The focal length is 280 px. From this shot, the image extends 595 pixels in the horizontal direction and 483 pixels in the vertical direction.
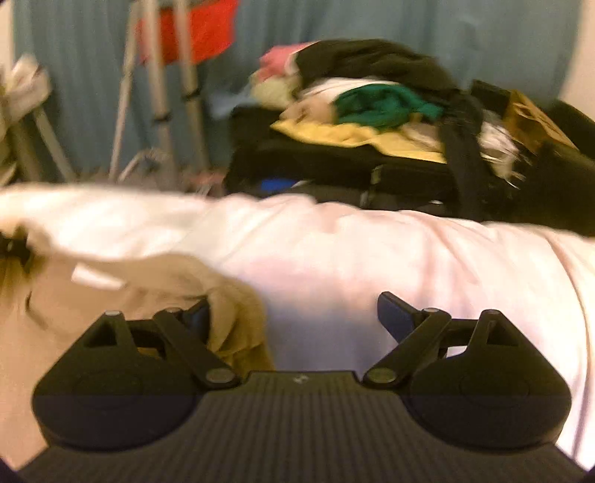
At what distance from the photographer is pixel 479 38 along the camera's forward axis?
2.256 ft

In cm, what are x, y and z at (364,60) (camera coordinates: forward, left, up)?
(57.9, -15.1, 43.8)

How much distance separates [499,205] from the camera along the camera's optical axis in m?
0.60

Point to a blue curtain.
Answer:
(446, 22)

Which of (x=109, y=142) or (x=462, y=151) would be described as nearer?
(x=462, y=151)

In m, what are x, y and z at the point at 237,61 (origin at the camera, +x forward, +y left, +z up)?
(0.868, 0.248, 0.652)

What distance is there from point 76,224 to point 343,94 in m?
0.61

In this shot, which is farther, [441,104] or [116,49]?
[116,49]

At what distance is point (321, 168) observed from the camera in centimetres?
64.3

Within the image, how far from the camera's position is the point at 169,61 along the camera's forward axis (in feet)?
1.98

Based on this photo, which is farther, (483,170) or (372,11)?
(372,11)

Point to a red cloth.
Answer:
(200, 29)

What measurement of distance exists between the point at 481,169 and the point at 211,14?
2.670 feet

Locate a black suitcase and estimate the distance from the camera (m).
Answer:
(334, 167), 0.633 m

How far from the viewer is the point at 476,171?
58.5 centimetres

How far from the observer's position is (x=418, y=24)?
734 mm

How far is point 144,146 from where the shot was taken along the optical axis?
1116 millimetres

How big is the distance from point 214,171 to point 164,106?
1.175 ft

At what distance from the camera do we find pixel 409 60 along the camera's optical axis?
0.57 metres

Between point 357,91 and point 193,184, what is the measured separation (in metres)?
0.59
